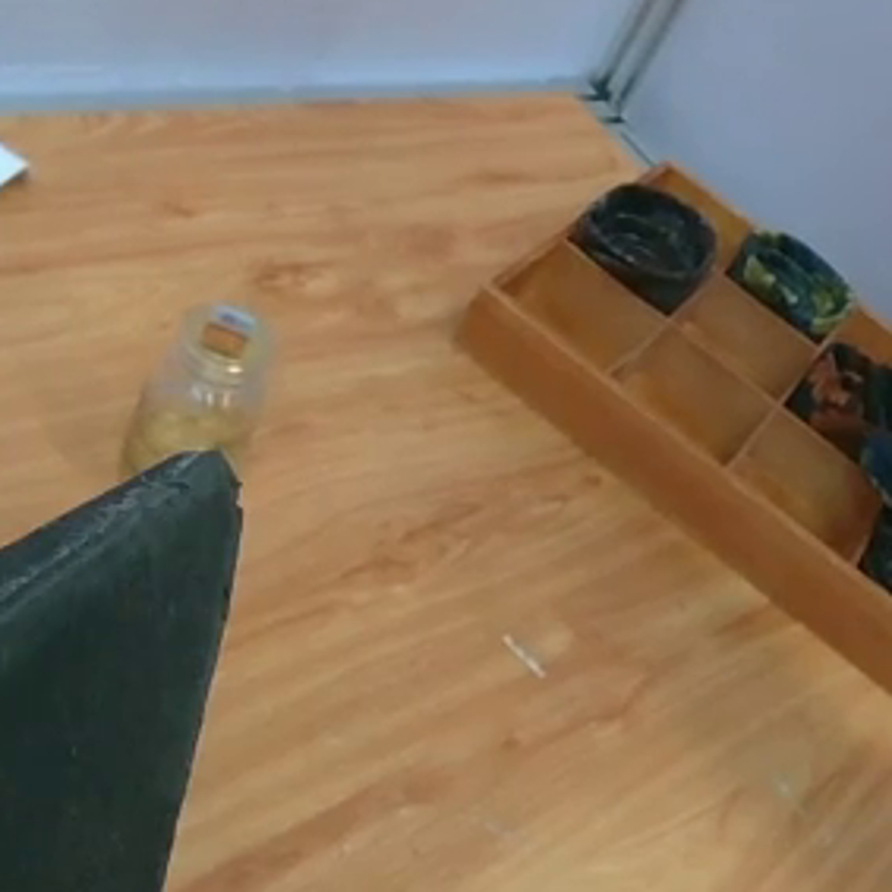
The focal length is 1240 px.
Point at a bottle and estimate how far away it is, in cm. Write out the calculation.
Location: (203, 398)
Edges: (148, 379), (256, 415)
Apparent span = sqrt((256 - 148)^2 + (415 - 379)^2) = 114 px
Real span ≈ 4.7 cm
Distance = focal length * real span / apparent span = 1240 * 4.7 / 114 = 51.1 cm
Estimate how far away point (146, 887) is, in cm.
12.0
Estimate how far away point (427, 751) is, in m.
0.53
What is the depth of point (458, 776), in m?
0.53
